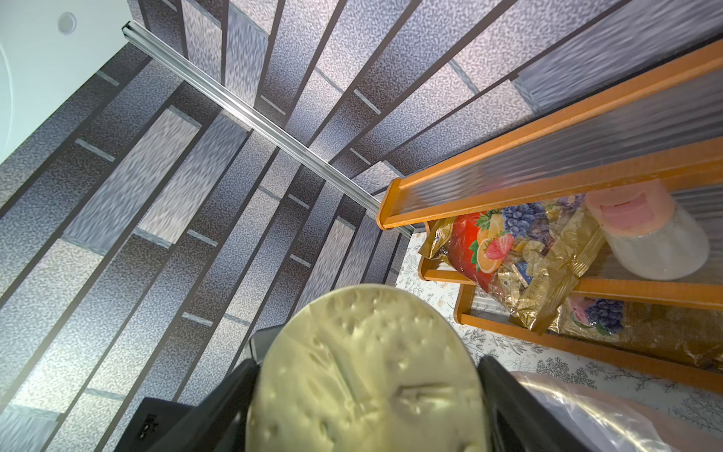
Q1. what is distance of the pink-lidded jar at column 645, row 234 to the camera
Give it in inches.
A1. ~8.7 in

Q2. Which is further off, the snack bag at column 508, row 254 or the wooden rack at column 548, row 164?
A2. The snack bag

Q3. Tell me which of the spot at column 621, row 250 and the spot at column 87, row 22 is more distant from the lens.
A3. The spot at column 87, row 22

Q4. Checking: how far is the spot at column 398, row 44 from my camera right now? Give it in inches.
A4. ~16.5 in

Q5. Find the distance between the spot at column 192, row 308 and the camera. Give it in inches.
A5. ~24.8 in

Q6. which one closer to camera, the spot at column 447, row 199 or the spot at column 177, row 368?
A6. The spot at column 447, row 199

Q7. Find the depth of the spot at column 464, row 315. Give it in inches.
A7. ~22.5 in

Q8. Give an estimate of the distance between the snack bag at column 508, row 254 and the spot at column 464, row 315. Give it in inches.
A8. ~10.6 in

